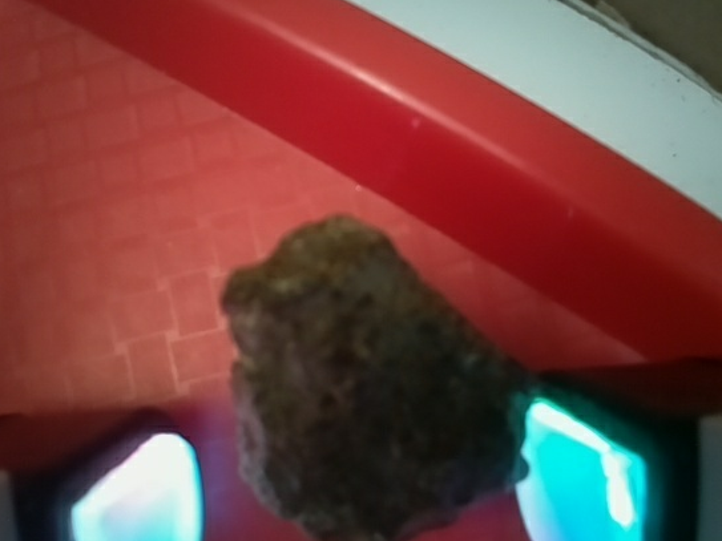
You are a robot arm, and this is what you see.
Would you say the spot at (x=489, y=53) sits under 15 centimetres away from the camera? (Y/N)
Y
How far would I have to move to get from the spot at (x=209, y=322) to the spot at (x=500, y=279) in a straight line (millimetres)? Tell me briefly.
Taking depth into account, the spot at (x=209, y=322) and the spot at (x=500, y=279) are 46 millimetres apart.
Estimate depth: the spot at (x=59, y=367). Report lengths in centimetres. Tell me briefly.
The distance from the camera to the spot at (x=59, y=367) is 6.3 centimetres.
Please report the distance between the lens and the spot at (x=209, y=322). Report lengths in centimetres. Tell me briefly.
The range from the camera to the spot at (x=209, y=322) is 6.6 centimetres.
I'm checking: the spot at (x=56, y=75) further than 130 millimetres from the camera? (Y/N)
N
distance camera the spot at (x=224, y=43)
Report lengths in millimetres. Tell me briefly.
The estimated depth of the spot at (x=224, y=43) from the camera is 62 millimetres.
